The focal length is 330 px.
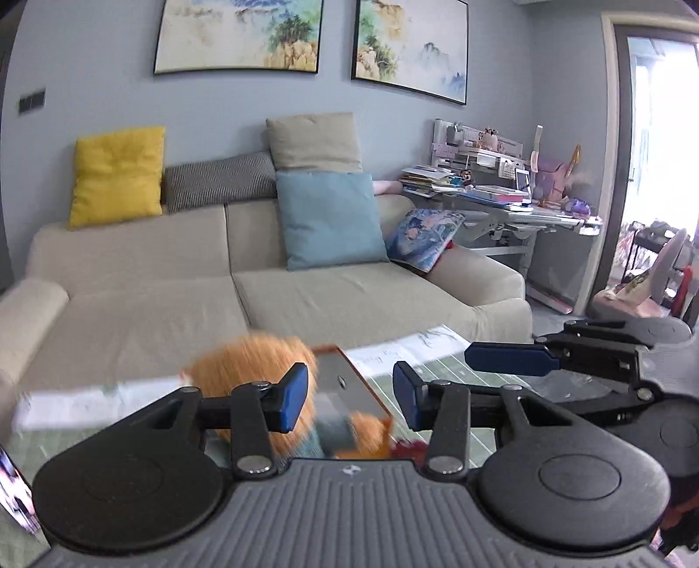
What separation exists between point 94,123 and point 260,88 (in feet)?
2.603

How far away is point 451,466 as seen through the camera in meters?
0.056

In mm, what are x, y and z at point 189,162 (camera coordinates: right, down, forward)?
(-714, -570, 1236)

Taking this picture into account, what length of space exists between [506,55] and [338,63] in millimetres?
1332

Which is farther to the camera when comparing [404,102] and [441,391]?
[404,102]

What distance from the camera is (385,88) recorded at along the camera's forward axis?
57.77 inches

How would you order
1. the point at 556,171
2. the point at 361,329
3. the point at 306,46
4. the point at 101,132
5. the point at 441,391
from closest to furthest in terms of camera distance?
the point at 441,391 → the point at 361,329 → the point at 101,132 → the point at 306,46 → the point at 556,171

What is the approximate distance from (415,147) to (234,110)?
0.985 metres

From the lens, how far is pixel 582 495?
1.55 inches

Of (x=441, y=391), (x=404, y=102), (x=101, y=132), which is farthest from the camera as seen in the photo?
(x=404, y=102)

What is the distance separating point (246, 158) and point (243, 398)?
4.633 ft

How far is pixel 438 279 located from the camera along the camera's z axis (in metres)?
1.257

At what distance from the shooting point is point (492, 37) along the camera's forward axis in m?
1.559

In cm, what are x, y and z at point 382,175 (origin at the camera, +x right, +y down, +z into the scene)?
(17.2, -61.3, 165.5)

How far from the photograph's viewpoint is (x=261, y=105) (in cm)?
126.8

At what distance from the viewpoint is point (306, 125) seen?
52.29 inches

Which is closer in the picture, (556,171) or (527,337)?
(527,337)

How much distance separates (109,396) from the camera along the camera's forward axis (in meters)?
0.527

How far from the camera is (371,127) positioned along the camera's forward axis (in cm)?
152.7

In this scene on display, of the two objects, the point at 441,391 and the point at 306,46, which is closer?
the point at 441,391

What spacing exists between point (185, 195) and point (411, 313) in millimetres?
987

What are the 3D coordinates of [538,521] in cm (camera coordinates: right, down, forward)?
(3.1, 3.8, 3.7)

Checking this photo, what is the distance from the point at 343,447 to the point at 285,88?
4.914 feet
